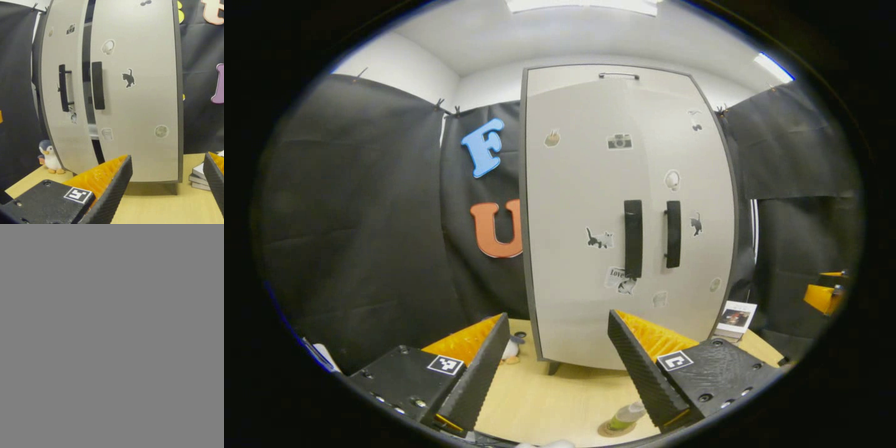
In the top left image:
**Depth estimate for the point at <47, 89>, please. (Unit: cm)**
About 50 centimetres.

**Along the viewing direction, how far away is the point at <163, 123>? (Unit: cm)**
The point at <163, 123> sits about 41 centimetres away.

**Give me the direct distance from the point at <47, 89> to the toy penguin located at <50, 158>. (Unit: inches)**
Best guess: 20 inches.

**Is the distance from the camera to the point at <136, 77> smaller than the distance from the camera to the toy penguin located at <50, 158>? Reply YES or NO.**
YES

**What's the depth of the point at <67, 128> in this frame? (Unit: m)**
It's 0.49 metres away.

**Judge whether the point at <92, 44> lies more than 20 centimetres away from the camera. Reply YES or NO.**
YES

